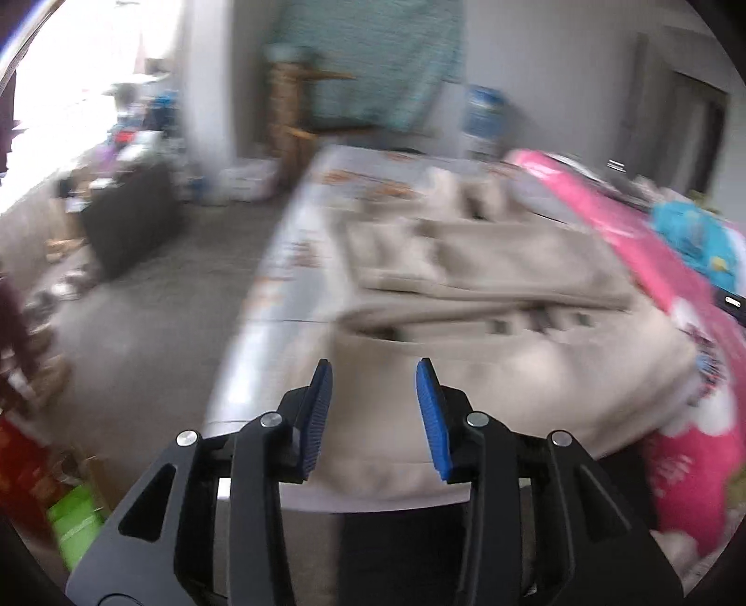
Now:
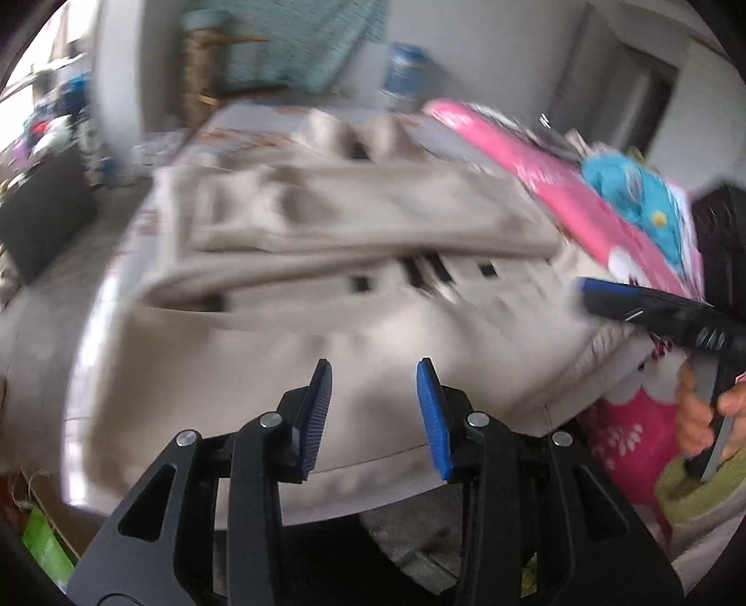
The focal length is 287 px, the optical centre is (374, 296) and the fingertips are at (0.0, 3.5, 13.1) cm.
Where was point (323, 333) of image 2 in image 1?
[482, 363]
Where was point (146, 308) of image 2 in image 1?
[344, 333]
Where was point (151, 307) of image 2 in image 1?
[348, 333]
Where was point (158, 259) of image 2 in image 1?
[331, 291]
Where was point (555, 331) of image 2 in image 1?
[630, 369]
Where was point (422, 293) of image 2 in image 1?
[542, 337]
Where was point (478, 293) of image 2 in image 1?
[577, 338]
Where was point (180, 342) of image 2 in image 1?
[374, 364]
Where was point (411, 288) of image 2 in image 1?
[534, 332]
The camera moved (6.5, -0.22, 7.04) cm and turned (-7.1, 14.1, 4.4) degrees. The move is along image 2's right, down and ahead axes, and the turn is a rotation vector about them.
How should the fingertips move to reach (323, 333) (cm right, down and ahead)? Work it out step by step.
In image 1: (482, 363)
Lens distortion: too large to triangulate
Depth by eye ≈ 17.8 cm
Right of the camera = (x - centre x) × depth / focal length = (323 - 374) × 17.8 / 287 = -3.2 cm
Down from the camera = (y - centre y) × depth / focal length = (333 - 296) × 17.8 / 287 = 2.3 cm
From the fingertips = (right, down, depth) - fingertips = (-3.2, 2.3, 17.8) - (0.0, 3.5, 13.1) = (-3.2, -1.2, 4.7) cm
Is that point where the fingertips would close? no
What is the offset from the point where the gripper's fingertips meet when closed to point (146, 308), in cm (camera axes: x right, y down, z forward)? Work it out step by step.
In image 1: (344, 333)
Lens distortion: too large to triangulate
Depth by eye ≈ 14.7 cm
Right of the camera ≈ -15.4 cm
Down from the camera ≈ 0.8 cm
From the fingertips = (right, down, depth) - fingertips = (-15.4, 0.8, 14.7) - (0.0, 3.5, 13.1) = (-15.4, -2.7, 1.6) cm
Is that point where the fingertips would close? no
